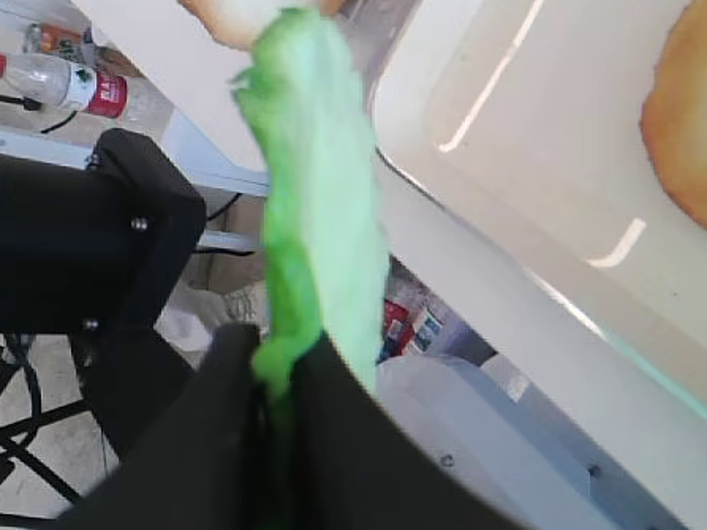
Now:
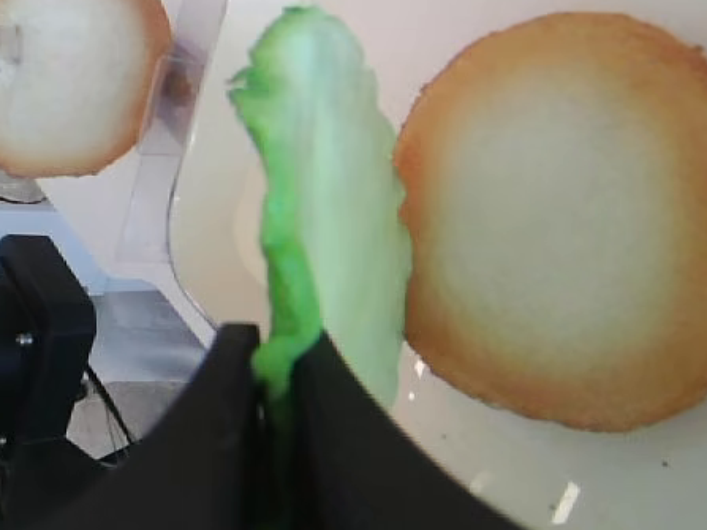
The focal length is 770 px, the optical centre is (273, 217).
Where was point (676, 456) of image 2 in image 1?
out of view
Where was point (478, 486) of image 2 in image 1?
out of view
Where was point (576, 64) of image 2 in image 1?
out of view
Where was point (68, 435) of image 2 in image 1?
[158, 326]
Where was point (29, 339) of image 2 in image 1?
[143, 224]
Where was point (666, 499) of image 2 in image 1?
out of view
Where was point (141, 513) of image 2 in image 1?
on the gripper
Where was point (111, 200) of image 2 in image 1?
hidden
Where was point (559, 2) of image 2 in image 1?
out of view
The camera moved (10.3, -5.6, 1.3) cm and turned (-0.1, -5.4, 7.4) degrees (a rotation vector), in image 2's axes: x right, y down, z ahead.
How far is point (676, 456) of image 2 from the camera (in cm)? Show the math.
In image 1: out of view, so can't triangulate
Depth by eye: about 17.0 cm
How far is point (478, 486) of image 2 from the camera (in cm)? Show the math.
In image 1: out of view, so can't triangulate
Depth by eye: about 21.1 cm
